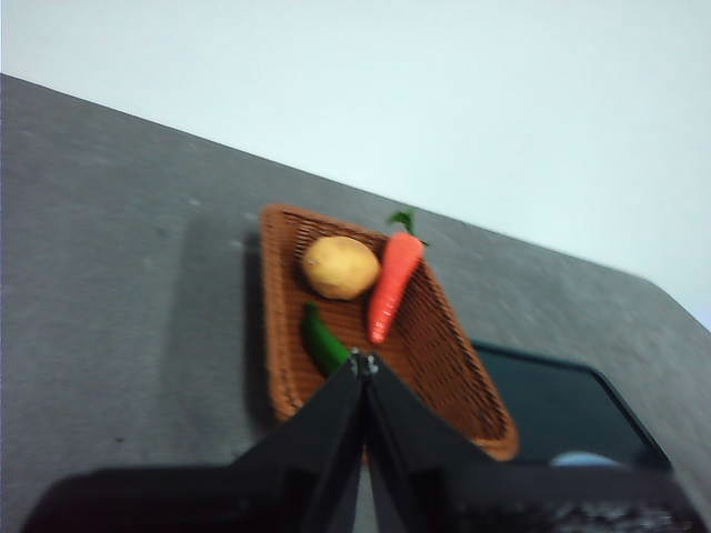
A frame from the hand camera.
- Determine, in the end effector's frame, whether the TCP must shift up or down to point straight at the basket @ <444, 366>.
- down
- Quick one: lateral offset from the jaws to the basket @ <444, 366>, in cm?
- right: 7.3 cm
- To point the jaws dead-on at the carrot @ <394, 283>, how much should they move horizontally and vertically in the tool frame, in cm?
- right: 3.1 cm, down: 12.7 cm
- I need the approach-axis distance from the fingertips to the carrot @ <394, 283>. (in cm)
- approx. 37.7 cm
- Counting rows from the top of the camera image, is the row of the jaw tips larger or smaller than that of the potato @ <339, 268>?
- larger
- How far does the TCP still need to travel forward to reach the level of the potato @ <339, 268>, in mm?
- approx. 352 mm
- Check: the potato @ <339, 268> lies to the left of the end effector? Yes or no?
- yes
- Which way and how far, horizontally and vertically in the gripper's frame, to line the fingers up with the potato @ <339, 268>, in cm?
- left: 2.5 cm, down: 10.1 cm
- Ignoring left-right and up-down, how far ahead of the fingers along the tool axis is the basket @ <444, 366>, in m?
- approx. 0.293 m
